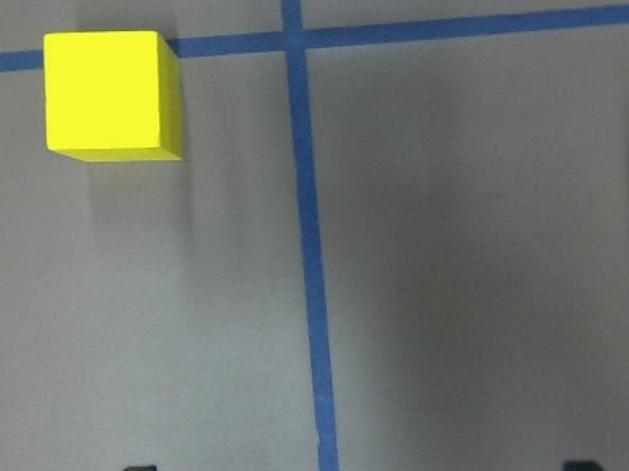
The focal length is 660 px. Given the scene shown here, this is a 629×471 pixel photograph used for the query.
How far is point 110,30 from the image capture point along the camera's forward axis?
0.335m

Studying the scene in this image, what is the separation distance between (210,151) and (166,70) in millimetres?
48

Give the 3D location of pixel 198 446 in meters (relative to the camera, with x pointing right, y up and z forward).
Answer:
(-0.059, -0.107, 0.332)

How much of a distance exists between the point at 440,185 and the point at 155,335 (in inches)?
6.43

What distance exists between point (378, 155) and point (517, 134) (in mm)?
71

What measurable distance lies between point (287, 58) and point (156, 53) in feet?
0.243

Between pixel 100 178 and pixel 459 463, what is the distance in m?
0.232

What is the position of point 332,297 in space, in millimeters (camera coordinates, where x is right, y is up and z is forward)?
(9, -31, 333)

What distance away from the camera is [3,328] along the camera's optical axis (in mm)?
333

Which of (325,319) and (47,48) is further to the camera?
(325,319)

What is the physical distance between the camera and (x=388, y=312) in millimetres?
333

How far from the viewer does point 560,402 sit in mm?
332

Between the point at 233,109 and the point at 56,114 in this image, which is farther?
the point at 233,109

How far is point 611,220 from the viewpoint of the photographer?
33.3 centimetres

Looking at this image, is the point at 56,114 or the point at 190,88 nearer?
the point at 56,114

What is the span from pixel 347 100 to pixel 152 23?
0.106 metres

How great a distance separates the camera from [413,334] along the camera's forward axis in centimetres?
33.3

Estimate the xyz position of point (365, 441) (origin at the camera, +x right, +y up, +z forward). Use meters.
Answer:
(0.026, -0.104, 0.332)

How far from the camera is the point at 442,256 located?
1.093 ft

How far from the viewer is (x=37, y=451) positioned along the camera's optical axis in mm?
332

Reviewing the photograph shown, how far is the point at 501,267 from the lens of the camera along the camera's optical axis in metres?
0.333
